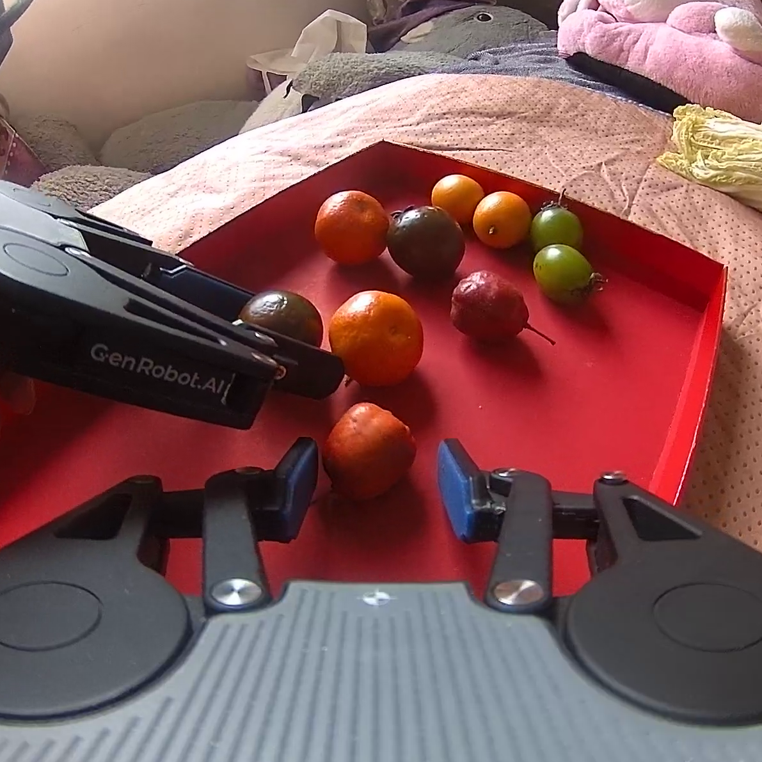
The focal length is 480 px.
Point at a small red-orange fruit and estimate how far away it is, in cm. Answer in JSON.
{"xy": [368, 448], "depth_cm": 13.4}
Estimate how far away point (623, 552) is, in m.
0.062
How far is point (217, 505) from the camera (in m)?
0.081
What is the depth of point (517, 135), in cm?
37.0
